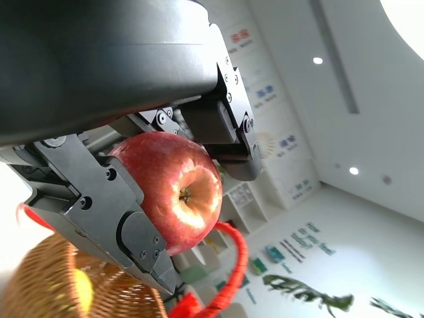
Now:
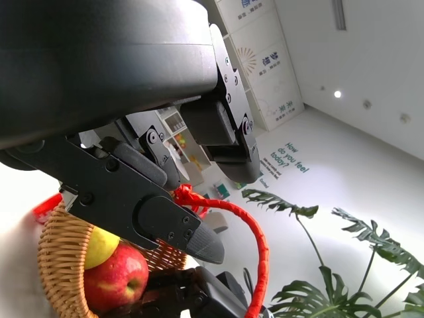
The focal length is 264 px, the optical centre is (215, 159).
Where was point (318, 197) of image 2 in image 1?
[351, 285]
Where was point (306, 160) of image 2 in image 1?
[330, 241]
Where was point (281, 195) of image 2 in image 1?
[307, 282]
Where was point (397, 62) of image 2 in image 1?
[409, 138]
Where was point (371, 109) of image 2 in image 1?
[392, 185]
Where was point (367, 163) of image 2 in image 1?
[400, 244]
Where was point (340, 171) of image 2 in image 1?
[370, 253]
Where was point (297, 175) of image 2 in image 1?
[323, 258]
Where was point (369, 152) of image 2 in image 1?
[400, 231]
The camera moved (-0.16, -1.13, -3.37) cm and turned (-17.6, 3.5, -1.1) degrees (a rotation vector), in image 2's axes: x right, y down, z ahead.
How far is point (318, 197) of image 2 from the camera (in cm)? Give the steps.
Match in image 1: (351, 285)
Lens distortion: small
Corrected for the turn = (351, 285) rotated by (17.6, -3.5, 1.1) degrees = (319, 196)
Disparity in x = 319 - 318 = 1 px, too small to triangulate
Estimated depth ≈ 299.7 cm
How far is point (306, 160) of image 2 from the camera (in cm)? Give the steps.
Match in image 1: (330, 241)
Lens distortion: small
Corrected for the turn = (330, 241) rotated by (17.6, -3.5, 1.1) degrees = (306, 158)
Disparity in y = 158 - 160 = -2 px, too small to triangulate
Estimated depth ≈ 347.8 cm
